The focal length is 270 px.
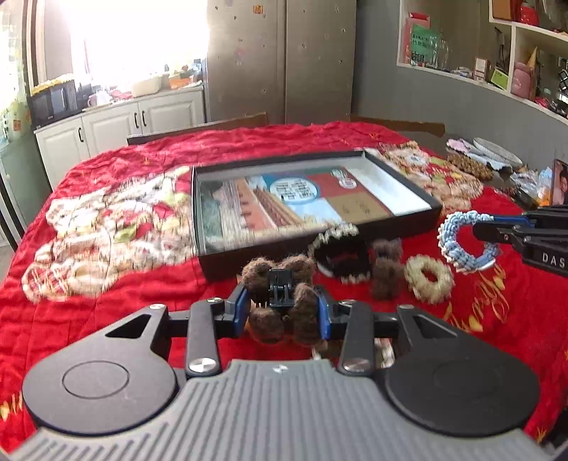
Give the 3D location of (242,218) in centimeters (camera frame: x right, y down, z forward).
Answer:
(-5.0, -1.0, 34.2)

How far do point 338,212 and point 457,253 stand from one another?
186 mm

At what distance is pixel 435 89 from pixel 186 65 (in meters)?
1.623

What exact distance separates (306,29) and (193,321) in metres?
1.621

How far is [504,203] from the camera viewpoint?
402 mm

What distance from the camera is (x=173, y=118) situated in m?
1.589

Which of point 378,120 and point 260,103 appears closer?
point 378,120

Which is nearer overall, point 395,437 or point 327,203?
point 395,437

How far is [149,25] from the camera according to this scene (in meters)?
1.456

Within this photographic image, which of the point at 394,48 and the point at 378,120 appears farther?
the point at 394,48

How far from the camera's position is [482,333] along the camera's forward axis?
0.192 metres

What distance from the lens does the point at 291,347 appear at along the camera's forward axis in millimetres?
203

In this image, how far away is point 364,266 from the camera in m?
0.270

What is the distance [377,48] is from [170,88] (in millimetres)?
1430

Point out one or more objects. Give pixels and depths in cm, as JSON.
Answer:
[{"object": "open black box", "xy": [302, 195], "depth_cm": 39.1}, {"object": "brown fuzzy hair clip", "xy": [280, 301], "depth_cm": 13.2}, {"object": "cream scrunchie", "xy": [430, 273], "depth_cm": 25.6}]

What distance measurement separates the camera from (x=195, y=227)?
276 mm

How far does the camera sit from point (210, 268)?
0.250 meters

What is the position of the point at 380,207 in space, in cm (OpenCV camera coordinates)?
(14.5, -2.7, 37.0)
